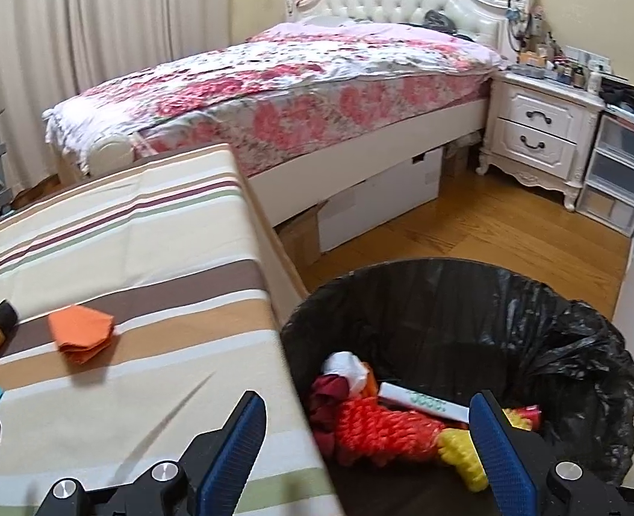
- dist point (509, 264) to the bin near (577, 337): 1.05 meters.
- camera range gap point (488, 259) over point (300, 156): 0.25 meters.
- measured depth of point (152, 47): 2.46 meters.
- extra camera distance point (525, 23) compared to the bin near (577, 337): 1.20 meters.
